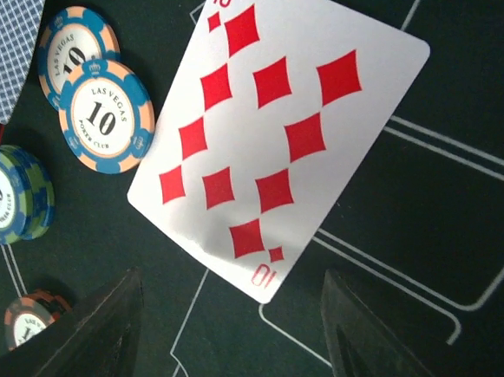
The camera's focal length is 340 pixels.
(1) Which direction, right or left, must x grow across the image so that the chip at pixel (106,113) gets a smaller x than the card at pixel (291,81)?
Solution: right
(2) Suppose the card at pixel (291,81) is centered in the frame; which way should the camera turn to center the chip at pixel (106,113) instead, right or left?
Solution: left
